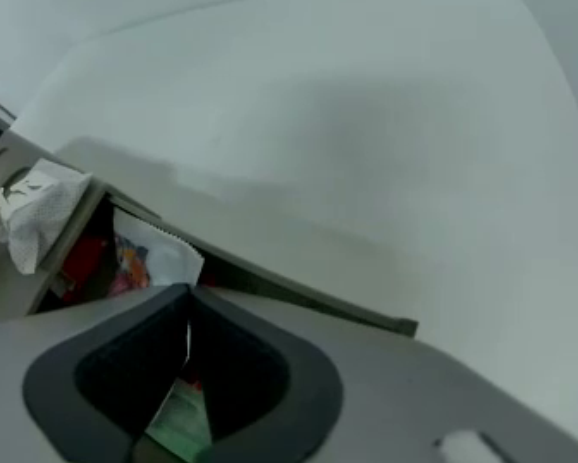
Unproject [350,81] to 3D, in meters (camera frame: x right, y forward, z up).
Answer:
(0.055, 0.192, 0.114)

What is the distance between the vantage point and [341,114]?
0.609 ft

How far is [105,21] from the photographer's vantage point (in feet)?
0.98

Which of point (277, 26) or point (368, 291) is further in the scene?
point (277, 26)

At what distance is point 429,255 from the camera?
0.512 ft

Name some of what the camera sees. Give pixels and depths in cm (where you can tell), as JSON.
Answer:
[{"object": "white packet", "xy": [33, 210], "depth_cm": 9.1}, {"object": "green packet", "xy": [179, 420]}]

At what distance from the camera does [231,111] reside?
203mm

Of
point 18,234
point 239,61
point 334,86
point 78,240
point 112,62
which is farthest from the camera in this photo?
point 112,62

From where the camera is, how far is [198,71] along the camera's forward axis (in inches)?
8.93

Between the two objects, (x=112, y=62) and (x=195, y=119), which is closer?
(x=195, y=119)

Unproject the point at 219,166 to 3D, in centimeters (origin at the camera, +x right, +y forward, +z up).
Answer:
(-5.1, 18.9, 4.9)

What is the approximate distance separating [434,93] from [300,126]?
0.10m

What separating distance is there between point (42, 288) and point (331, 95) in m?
0.23

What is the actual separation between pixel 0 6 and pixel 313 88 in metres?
0.84

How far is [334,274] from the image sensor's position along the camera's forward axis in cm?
16.1

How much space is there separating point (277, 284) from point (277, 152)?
10.8 centimetres

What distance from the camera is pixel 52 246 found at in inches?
4.05

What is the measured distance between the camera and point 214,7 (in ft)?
0.87
